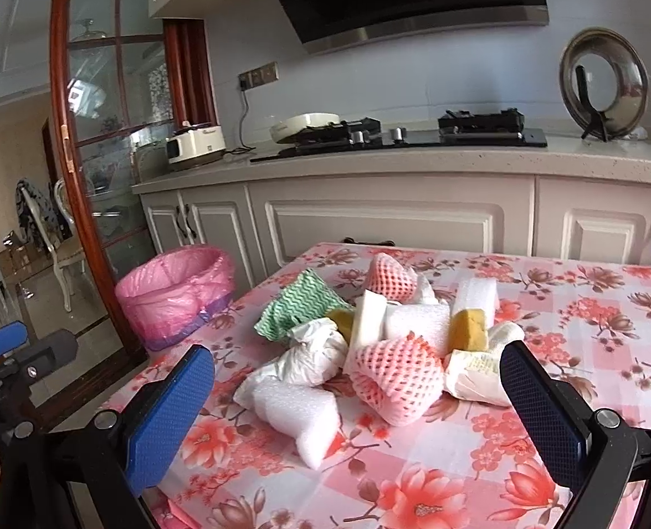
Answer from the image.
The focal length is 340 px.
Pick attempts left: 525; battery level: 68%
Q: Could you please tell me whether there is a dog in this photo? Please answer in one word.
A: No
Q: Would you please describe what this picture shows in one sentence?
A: A pair of gripper fingers reaches toward a pile of foam packaging, crumpled wrappers and other small items on a flower-patterned tablecloth, with kitchen cabinets and a cooktop behind.
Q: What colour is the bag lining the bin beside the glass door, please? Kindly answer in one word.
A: Pink
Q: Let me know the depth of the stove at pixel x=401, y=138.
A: The estimated depth of the stove at pixel x=401, y=138 from the camera is 72.8 centimetres.
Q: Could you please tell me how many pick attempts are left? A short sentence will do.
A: There are 525 pick attempts left.
